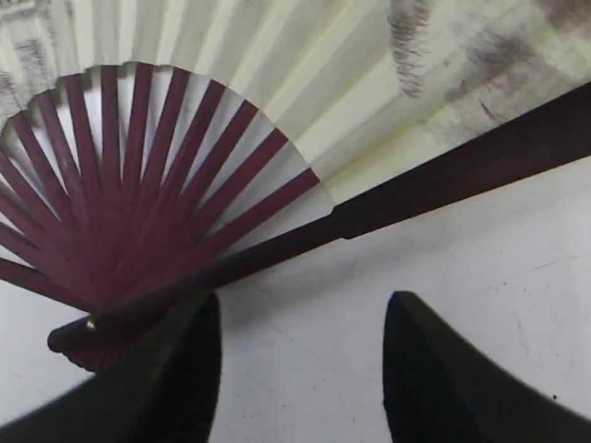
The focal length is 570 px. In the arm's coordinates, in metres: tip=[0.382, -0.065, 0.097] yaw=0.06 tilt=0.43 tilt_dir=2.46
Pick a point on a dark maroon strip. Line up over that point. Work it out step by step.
Dark maroon strip: pixel (3, 269)
Spot straight below the gripper: (385, 259)
Offset right in the image ≈ -0.192 m
Offset up in the image ≈ -0.017 m
Image right, in the arm's axes = (cos(yaw), sin(yaw)) = (cos(0.06), sin(0.06)) = (0.998, 0.060)
Image up, in the arm's axes = (-sin(yaw), cos(yaw)) = (-0.060, 0.998)
Move = offset right × image right + offset up × image up = -0.192 × (0.998, 0.060) + (-0.017) × (-0.060, 0.998) = (-0.191, -0.028) m
Target = tip + move = (0.382, -0.065) + (-0.191, -0.028) = (0.191, -0.093) m
Distance to move = √((-0.191)² + (-0.028)²) = 0.193 m
Lined up before the move (within 0.02 m)? 0.193 ≥ 0.02, so no
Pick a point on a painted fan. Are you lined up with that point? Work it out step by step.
Painted fan: pixel (137, 121)
Spot straight below the gripper: (385, 259)
Offset right in the image ≈ -0.110 m
Offset up in the image ≈ 0.055 m
Image right, in the arm's axes = (cos(yaw), sin(yaw)) = (cos(0.06), sin(0.06)) = (0.998, 0.060)
Image up, in the arm's axes = (-sin(yaw), cos(yaw)) = (-0.060, 0.998)
Move = offset right × image right + offset up × image up = -0.110 × (0.998, 0.060) + 0.055 × (-0.060, 0.998) = (-0.113, 0.048) m
Target = tip + move = (0.382, -0.065) + (-0.113, 0.048) = (0.269, -0.017) m
Distance to move = √((-0.113)² + 0.048²) = 0.123 m
Lined up (within 0.02 m)? 0.123 ≥ 0.02, so no
